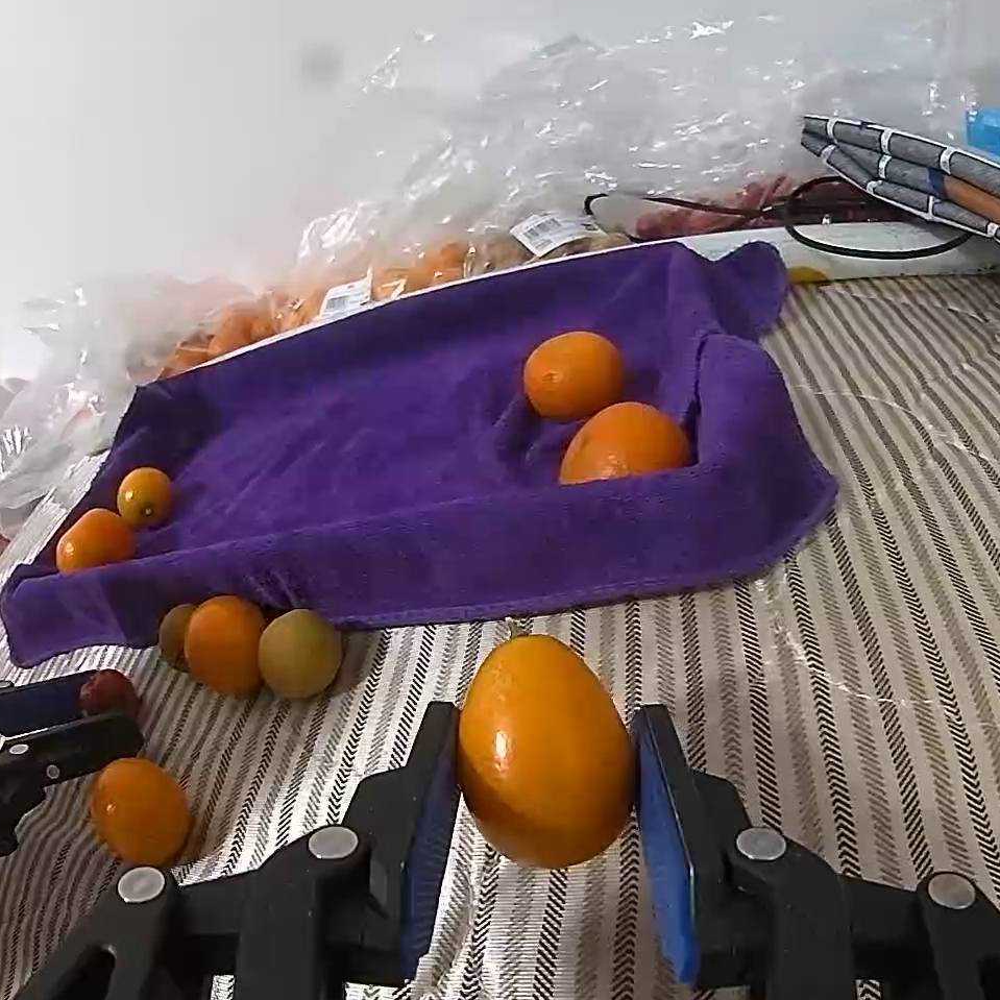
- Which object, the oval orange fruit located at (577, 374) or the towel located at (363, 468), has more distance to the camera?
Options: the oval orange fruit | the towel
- the towel
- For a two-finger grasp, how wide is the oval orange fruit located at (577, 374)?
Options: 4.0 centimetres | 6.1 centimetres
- 4.0 centimetres
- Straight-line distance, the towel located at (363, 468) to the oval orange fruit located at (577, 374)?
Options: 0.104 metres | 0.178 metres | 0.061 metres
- 0.104 metres
